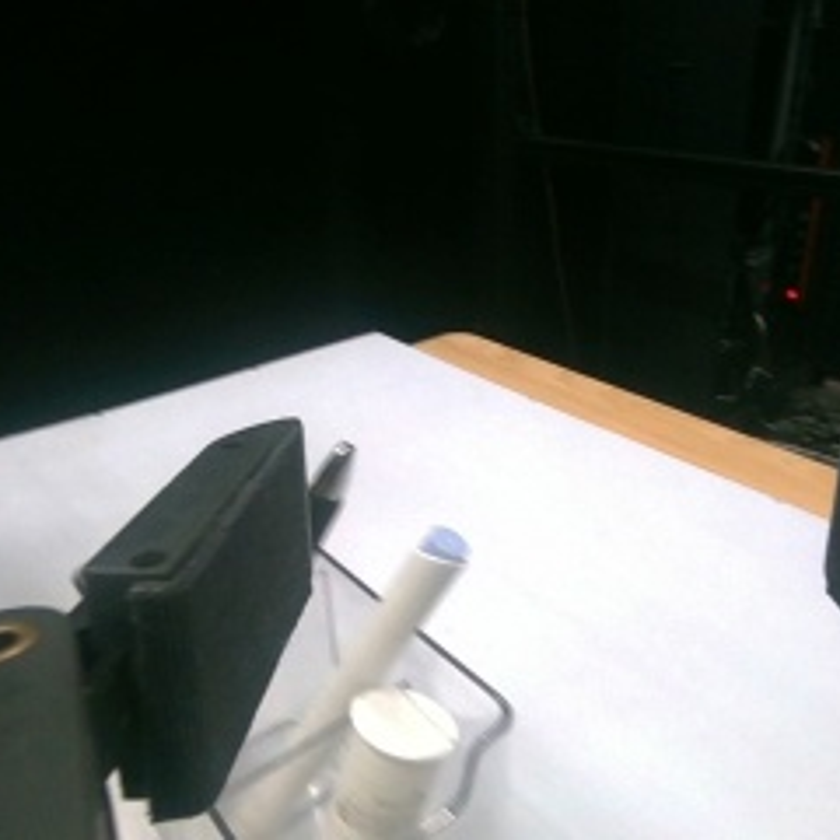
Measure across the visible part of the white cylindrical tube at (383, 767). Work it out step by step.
Physical size ≈ 2.3 cm
Endpoints: (342, 758), (431, 778)
Size in pixels = √((431 - 342)² + (778 - 758)²) = 91 px
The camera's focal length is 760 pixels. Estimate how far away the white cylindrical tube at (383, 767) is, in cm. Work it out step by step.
Depth = focal length × physical size / size in pixels = 760 × 2.3 / 91 = 19.2 cm
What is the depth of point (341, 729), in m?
0.196
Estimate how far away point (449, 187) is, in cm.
132.4
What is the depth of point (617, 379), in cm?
180.3
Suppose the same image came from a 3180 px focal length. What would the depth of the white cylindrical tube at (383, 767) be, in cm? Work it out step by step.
Depth = focal length × physical size / size in pixels = 3180 × 2.3 / 91 = 80.4 cm
